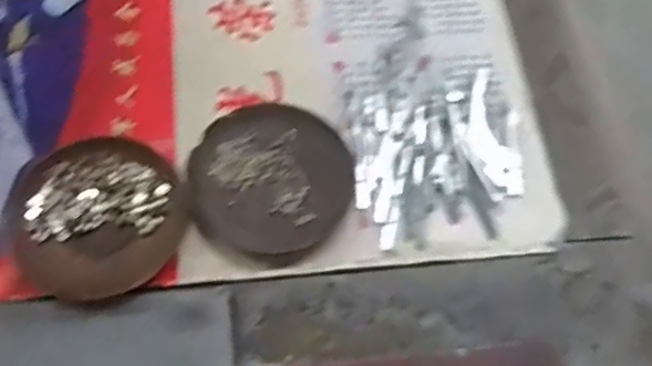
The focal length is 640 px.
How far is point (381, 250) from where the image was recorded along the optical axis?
0.443 meters

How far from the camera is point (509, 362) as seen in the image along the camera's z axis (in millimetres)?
422

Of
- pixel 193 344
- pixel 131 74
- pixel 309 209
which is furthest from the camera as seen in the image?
pixel 131 74

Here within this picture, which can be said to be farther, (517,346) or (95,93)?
(95,93)

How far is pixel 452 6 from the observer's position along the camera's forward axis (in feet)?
1.796

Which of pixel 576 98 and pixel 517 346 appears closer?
pixel 517 346

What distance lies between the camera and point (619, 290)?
452 millimetres

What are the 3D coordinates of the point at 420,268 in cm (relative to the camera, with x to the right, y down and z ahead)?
(6.4, 5.8, 44.3)

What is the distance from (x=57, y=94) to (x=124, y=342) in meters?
0.203

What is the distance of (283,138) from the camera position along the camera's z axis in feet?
1.554

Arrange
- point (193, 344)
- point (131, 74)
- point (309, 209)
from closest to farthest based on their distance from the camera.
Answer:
point (193, 344), point (309, 209), point (131, 74)

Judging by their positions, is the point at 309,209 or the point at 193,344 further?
the point at 309,209

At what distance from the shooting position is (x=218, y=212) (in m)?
0.443

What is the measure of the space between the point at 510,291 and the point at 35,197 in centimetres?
33.1

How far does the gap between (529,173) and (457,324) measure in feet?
0.426

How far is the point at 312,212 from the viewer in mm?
449

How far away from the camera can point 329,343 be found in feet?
1.379

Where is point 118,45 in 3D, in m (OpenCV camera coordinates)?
(-0.165, -0.110, 0.507)

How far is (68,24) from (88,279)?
0.221 m

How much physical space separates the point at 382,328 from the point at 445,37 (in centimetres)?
24.9

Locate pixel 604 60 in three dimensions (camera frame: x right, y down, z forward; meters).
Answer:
(0.231, -0.102, 0.540)

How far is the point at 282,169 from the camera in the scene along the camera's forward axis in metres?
0.465
